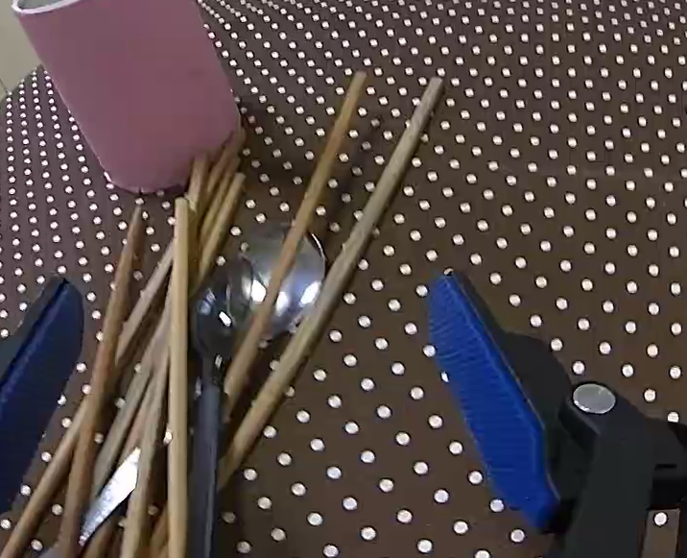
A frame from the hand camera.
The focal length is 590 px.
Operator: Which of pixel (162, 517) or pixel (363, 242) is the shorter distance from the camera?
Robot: Pixel (162, 517)
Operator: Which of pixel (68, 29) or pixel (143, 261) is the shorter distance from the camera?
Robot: Pixel (68, 29)
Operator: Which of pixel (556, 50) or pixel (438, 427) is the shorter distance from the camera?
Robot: Pixel (438, 427)
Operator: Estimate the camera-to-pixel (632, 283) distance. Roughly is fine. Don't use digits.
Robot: Twenty centimetres
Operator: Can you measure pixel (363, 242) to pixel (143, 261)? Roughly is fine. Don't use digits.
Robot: Ten centimetres
